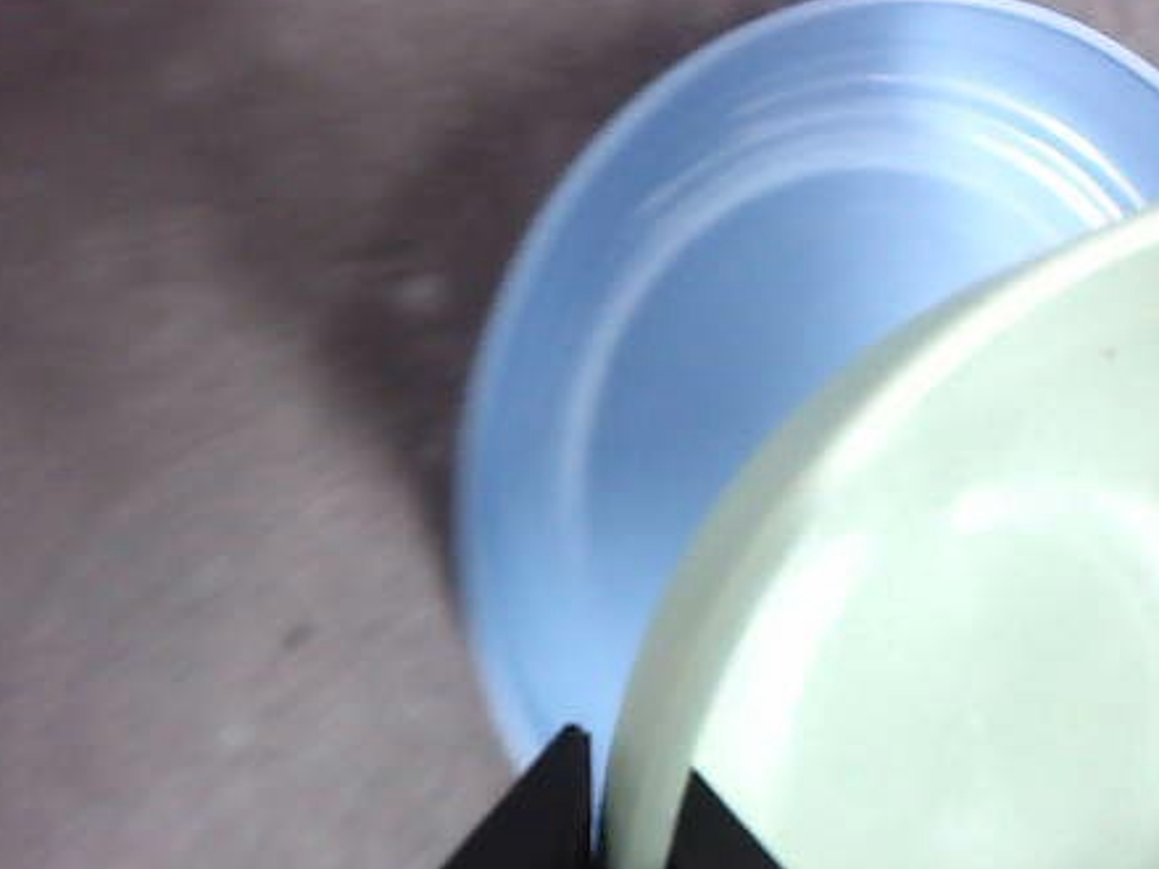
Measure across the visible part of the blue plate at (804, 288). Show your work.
Actual size: about 17.1 cm
Edge pixels: (462, 575), (1071, 18)
Size in pixels = sqrt((1071 - 462)^2 + (575 - 18)^2) = 825 px
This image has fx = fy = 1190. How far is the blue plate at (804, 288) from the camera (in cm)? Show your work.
Distance from the camera = focal length * actual size / size in pixels = 1190 * 17.1 / 825 = 24.7 cm
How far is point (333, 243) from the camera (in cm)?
23.3
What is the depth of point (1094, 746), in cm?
16.5
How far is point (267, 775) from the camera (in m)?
0.23
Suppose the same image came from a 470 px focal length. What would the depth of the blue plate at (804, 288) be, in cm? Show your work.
Distance from the camera = focal length * actual size / size in pixels = 470 * 17.1 / 825 = 9.7 cm
